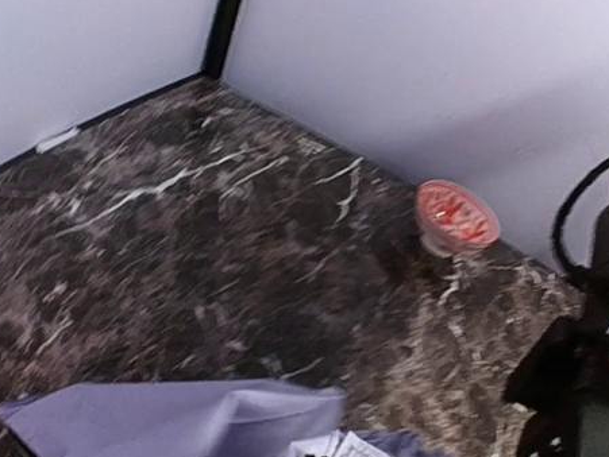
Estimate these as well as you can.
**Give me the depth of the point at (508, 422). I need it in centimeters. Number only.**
40.8

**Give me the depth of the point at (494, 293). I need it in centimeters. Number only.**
55.3

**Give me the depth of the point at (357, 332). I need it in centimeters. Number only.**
44.0

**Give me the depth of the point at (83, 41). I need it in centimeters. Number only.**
49.6

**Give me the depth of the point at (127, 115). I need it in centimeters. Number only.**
58.7

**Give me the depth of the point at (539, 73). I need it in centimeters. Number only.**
57.7

